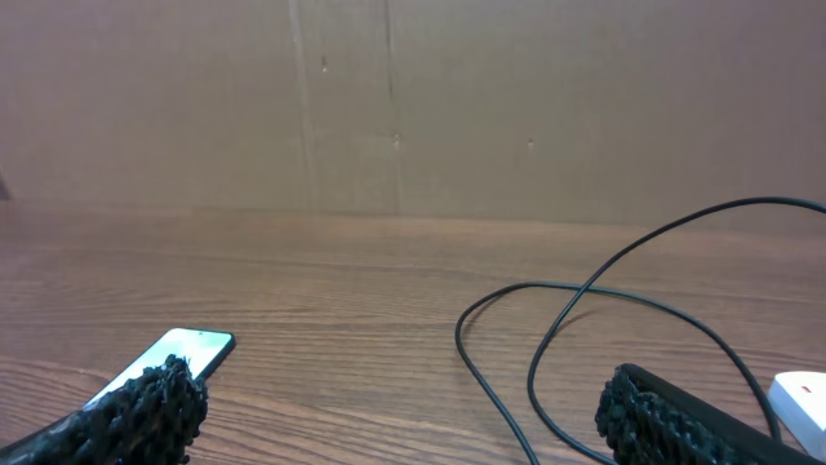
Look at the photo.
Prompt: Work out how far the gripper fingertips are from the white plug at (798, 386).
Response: 337 millimeters

